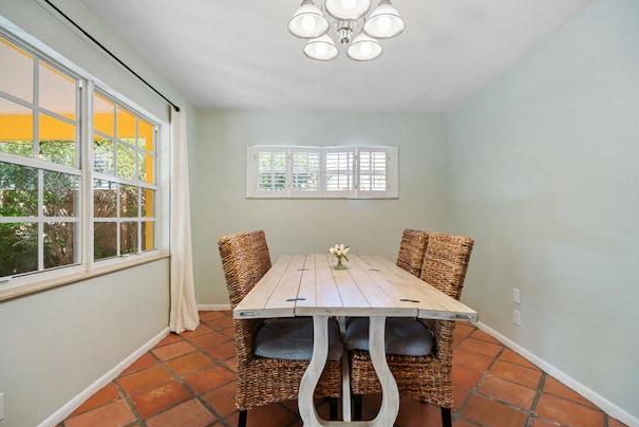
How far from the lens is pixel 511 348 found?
92.0 inches

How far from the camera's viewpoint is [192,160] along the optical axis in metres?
3.15

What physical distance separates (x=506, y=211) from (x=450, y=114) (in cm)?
151

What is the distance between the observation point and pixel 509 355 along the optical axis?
223cm

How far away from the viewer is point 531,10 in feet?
5.72

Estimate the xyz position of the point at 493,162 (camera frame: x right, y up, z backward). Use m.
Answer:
(1.64, 0.48, -2.64)

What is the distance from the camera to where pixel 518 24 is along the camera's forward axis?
6.15ft

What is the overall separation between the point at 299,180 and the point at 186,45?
1700 millimetres

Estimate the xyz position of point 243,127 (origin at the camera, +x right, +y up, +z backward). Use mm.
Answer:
(-909, 1024, -3300)

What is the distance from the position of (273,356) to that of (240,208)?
7.37 ft

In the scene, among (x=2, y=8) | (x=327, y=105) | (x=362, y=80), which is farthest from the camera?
(x=327, y=105)

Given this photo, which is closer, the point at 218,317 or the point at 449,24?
the point at 449,24

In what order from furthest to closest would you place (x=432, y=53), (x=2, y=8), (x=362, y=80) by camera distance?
(x=362, y=80) → (x=432, y=53) → (x=2, y=8)

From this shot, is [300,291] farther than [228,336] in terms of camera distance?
No

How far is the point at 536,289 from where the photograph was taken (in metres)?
2.13

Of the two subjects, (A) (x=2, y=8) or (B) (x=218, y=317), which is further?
(B) (x=218, y=317)

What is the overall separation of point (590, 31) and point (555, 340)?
204 centimetres

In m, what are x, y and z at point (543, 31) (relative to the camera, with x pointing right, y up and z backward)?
(1.56, 1.27, -1.96)

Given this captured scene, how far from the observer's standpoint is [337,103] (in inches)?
122

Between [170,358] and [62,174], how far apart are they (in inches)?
59.0

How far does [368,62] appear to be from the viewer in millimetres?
2331

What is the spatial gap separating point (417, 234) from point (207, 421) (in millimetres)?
1794

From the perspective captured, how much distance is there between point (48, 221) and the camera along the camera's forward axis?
1.54 m
